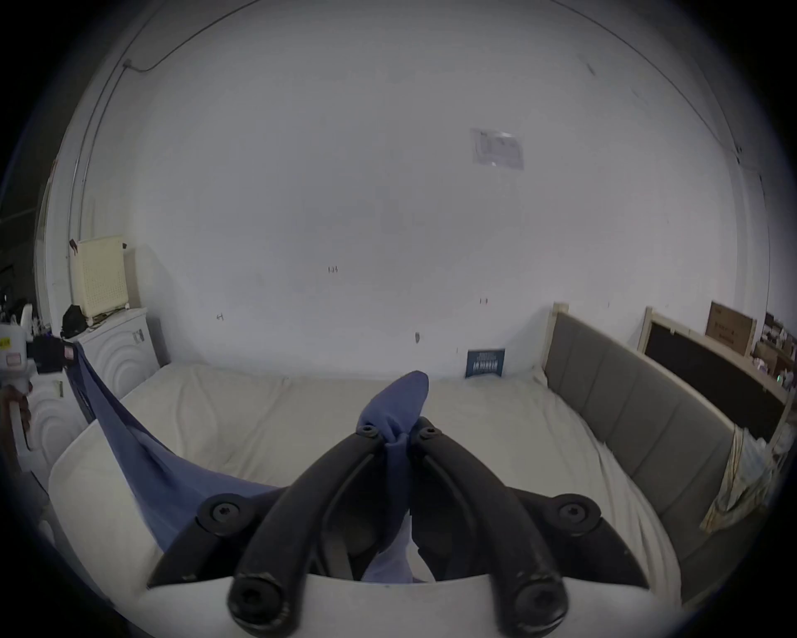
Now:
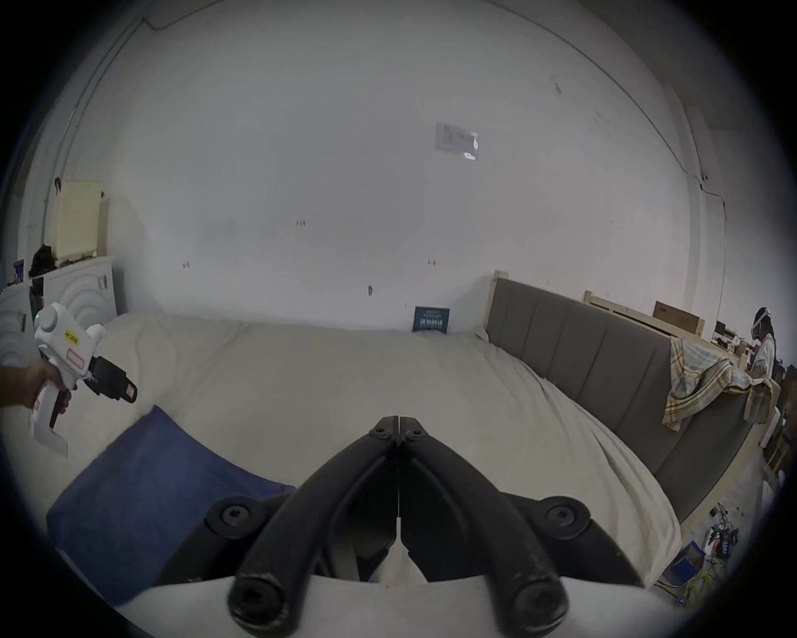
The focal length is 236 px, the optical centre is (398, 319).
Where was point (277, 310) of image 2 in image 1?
[319, 361]
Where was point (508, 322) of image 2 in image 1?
[569, 369]
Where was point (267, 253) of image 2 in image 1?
[300, 305]
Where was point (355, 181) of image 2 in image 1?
[386, 215]
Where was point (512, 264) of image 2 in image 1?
[570, 290]
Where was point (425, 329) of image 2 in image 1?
[478, 374]
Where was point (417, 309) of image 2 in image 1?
[470, 353]
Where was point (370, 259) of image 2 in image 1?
[414, 304]
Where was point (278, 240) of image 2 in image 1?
[310, 290]
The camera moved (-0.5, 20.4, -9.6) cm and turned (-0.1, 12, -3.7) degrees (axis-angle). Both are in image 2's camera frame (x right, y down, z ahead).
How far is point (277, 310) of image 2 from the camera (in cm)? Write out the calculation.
Match in image 1: (319, 361)
Lens distortion: too large to triangulate
Depth by eye ≈ 101.5 cm
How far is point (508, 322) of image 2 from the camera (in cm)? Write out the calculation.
Match in image 1: (569, 369)
Lens distortion: too large to triangulate
Depth by eye ≈ 92.3 cm
